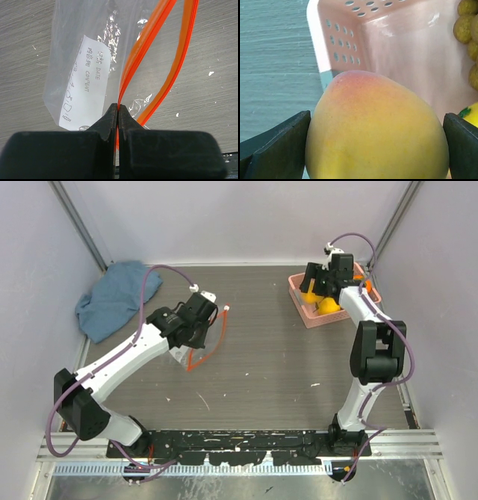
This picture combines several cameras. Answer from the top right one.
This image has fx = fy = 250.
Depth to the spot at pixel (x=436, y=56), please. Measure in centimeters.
24.3cm.

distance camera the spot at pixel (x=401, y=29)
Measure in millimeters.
254mm.

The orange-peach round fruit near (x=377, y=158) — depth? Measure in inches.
4.1in.

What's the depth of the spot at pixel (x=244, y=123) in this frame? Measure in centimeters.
32.8cm.

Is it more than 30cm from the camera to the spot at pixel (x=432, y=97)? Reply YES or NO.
NO.

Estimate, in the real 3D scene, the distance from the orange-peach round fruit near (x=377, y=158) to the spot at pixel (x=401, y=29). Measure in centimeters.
17.9cm.

